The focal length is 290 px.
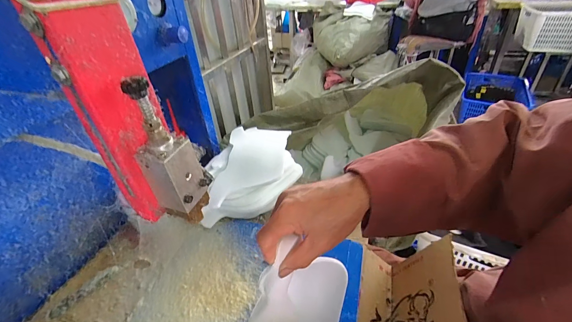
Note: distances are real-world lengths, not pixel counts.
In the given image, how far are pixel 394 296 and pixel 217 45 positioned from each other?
81.3 cm

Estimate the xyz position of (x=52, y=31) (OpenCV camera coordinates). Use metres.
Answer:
(-0.147, -0.081, 0.177)

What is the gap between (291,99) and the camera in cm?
231.2

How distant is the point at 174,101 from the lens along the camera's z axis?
0.656 metres

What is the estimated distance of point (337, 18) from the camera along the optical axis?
2206 millimetres

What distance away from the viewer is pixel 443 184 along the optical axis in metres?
0.313

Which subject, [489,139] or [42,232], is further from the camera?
[42,232]

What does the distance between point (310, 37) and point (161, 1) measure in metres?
2.251

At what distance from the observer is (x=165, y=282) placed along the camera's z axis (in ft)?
1.598

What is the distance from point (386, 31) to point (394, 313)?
2.191m

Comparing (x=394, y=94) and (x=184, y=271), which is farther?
(x=394, y=94)

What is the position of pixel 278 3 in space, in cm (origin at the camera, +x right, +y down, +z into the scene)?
(-6.3, -136.4, 243.3)

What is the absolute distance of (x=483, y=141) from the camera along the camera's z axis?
0.316 meters

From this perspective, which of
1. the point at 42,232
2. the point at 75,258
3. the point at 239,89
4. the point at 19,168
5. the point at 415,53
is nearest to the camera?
the point at 19,168

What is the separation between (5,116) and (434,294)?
595 mm

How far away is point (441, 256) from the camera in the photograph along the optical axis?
0.455 metres

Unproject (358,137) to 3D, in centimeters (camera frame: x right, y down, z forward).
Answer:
(27.1, -8.8, 106.9)

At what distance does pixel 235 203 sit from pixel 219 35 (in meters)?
0.590

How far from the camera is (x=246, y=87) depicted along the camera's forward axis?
1.055 meters

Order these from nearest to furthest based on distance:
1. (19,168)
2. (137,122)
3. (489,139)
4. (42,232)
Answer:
(137,122) < (489,139) < (19,168) < (42,232)

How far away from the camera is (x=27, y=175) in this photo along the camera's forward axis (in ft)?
1.424

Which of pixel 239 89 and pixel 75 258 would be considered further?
pixel 239 89

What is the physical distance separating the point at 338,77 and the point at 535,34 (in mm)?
1205
